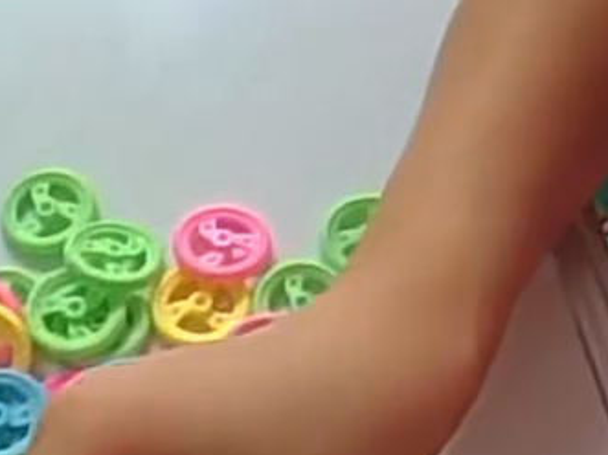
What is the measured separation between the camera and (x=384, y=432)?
301 mm

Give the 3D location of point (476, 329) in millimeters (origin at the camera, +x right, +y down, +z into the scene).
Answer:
(40, 24, 320)

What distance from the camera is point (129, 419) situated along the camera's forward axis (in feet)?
0.94

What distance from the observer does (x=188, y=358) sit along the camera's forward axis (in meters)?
0.30

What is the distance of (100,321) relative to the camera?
410 mm

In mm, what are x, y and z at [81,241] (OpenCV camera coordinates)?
(-67, 4, 422)

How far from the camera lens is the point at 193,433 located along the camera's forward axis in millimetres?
286

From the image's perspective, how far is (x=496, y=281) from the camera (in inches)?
12.99

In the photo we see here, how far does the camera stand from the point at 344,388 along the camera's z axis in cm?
30.0

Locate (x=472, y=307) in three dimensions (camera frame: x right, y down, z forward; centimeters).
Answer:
(3.9, 1.9, 32.1)

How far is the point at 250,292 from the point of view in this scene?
418 mm

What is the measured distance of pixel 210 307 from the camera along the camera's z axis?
417 mm
